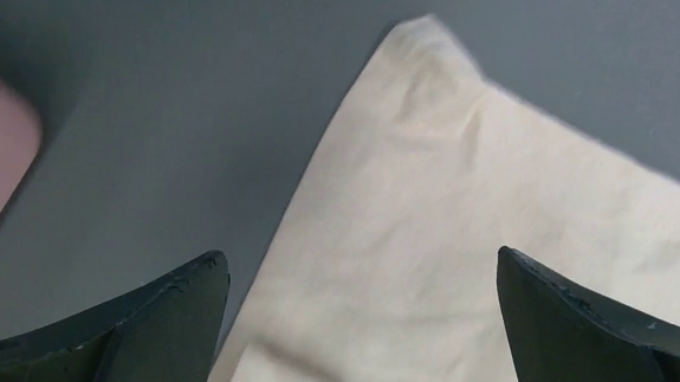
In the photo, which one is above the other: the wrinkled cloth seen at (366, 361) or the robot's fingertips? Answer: the robot's fingertips
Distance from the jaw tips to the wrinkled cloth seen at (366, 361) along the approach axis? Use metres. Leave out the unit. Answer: 0.013
